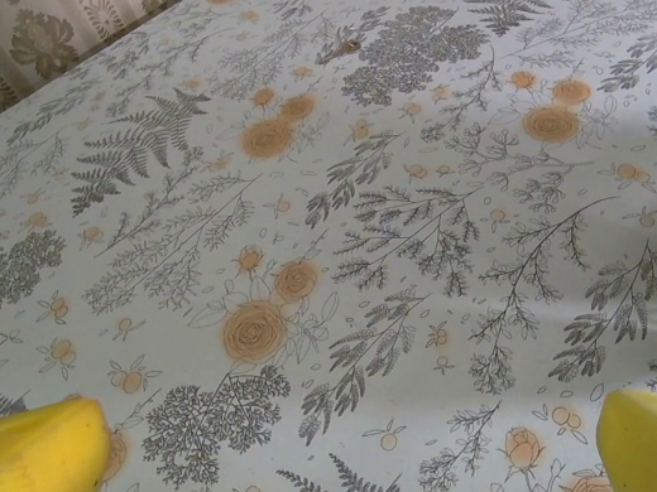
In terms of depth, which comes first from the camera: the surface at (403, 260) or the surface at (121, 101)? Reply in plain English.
It's the surface at (403, 260).

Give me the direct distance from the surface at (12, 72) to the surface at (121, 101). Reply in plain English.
I'd say 14.3 cm.

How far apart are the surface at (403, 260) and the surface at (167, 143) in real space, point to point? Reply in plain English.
23.8 cm

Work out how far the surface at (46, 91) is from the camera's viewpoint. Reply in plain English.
Close to 51.0 cm.

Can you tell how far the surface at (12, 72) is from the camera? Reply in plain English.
The surface at (12, 72) sits about 51.5 cm away.

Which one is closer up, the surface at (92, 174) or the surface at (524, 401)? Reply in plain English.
I'd say the surface at (524, 401).

